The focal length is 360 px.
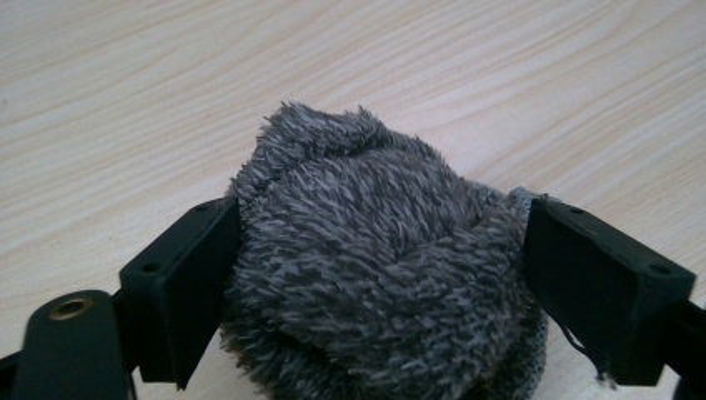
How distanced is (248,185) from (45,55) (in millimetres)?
206

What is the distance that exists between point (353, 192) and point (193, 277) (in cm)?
4.3

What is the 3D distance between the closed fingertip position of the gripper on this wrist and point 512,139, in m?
0.084

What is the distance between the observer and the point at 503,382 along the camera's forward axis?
3.55 inches

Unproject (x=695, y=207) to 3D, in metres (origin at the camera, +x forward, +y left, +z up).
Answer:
(0.138, -0.132, -0.003)

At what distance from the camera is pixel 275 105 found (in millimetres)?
180

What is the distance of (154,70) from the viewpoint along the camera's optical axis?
199 mm

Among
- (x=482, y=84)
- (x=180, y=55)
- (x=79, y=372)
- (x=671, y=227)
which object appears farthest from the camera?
(x=180, y=55)

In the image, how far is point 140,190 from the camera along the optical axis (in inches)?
6.48

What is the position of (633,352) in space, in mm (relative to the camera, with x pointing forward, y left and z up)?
(63, -49, -27)

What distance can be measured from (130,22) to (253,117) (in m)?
0.119

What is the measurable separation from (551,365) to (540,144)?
90mm

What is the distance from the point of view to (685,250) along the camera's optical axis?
13.2 cm

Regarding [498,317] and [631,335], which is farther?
[498,317]

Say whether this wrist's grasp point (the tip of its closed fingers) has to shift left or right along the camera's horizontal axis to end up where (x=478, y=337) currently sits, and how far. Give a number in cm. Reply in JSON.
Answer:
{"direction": "right", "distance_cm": 1.8}

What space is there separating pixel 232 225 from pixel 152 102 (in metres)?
0.137

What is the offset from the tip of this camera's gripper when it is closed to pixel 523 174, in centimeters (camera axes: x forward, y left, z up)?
(3.8, -6.2, 1.8)

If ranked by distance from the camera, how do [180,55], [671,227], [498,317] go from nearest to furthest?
[498,317] → [671,227] → [180,55]

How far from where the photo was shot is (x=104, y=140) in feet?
0.590

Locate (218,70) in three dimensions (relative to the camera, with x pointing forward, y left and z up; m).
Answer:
(0.195, 0.073, 0.070)

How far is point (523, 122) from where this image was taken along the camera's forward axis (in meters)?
0.163

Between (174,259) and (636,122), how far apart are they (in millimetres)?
187

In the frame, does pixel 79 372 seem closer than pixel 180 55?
Yes

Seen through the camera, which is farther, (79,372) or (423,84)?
(423,84)

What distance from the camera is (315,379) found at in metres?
0.085

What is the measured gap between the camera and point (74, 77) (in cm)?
20.2

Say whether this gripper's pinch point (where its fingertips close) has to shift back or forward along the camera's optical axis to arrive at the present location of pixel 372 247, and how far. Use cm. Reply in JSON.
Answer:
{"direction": "back", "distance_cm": 2.9}
